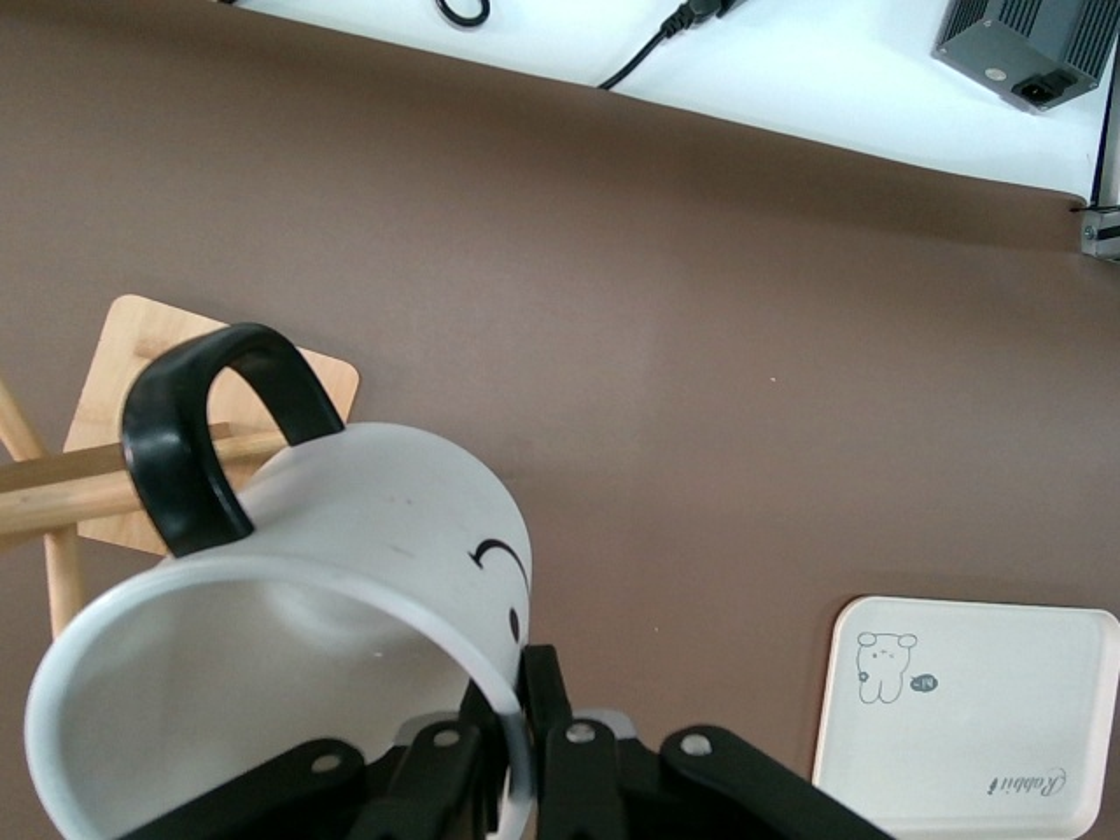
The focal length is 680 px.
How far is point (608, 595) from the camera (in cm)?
52.6
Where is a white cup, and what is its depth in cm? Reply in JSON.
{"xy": [343, 620], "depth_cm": 21.0}
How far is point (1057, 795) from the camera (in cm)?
63.4
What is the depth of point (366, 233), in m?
0.471
